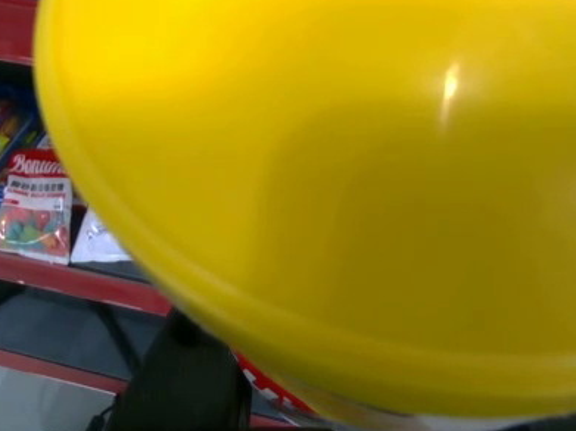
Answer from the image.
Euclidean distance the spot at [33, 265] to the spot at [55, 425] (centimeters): 53.8
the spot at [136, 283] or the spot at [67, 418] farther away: spot at [67, 418]
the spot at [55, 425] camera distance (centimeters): 103.9
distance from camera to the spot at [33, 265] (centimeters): 68.2
